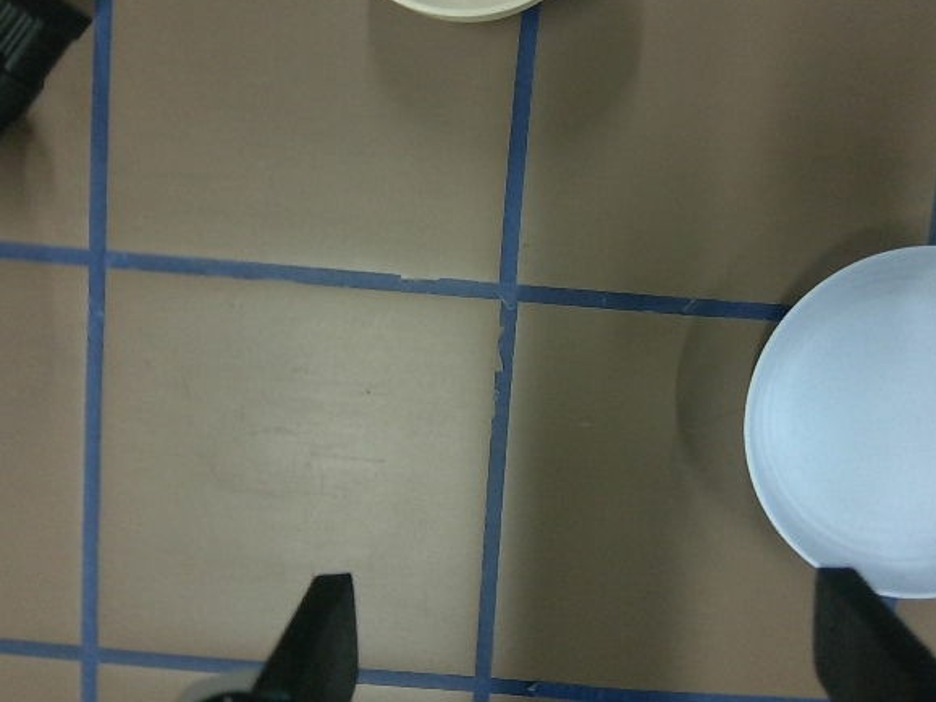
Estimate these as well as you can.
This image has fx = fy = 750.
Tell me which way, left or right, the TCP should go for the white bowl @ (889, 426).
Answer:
right
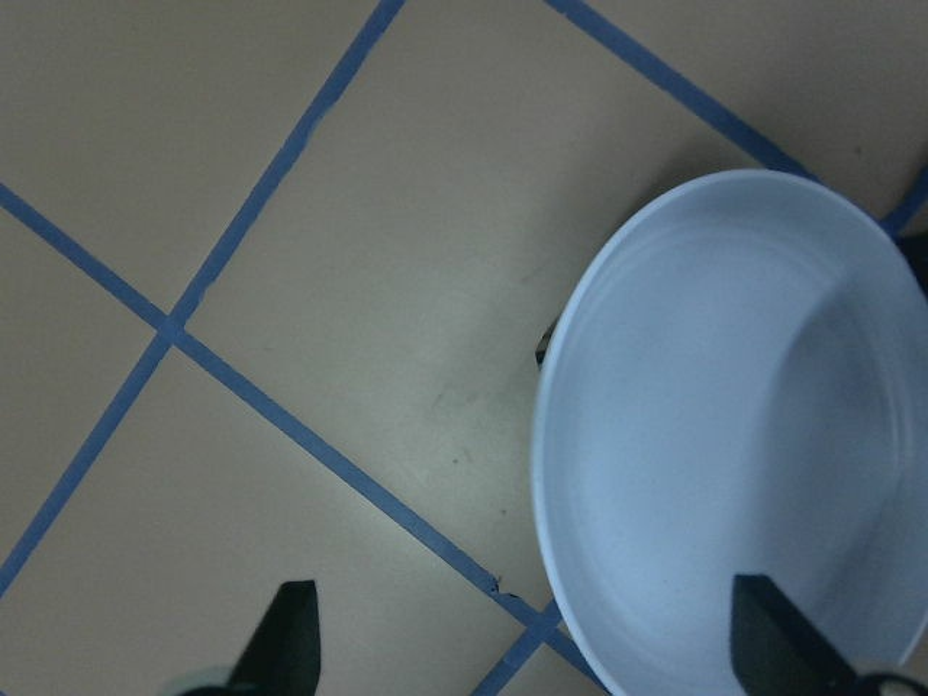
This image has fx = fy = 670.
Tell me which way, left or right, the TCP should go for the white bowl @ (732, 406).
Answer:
right
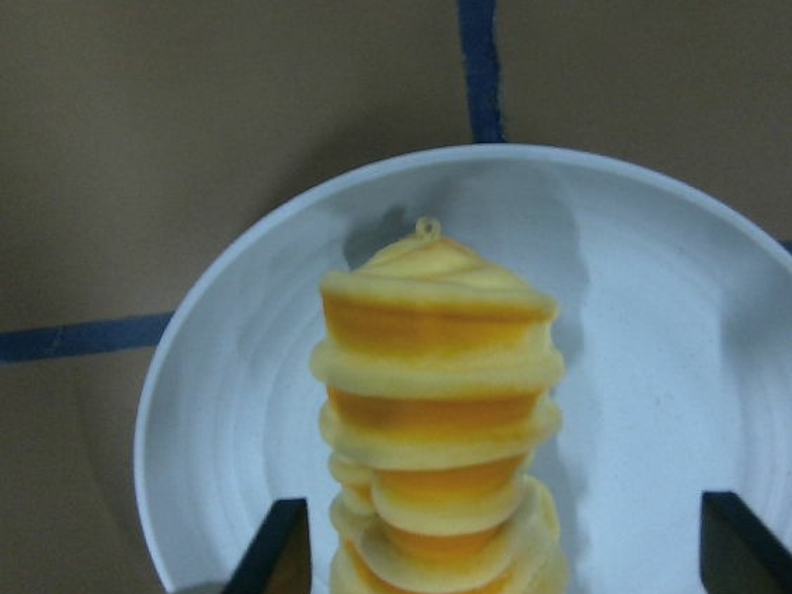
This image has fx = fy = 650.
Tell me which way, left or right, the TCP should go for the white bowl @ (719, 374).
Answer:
right
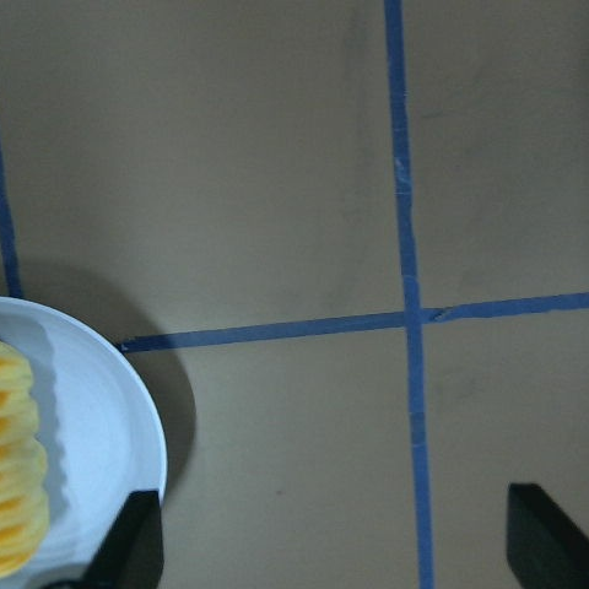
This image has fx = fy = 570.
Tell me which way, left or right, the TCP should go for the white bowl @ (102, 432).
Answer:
left
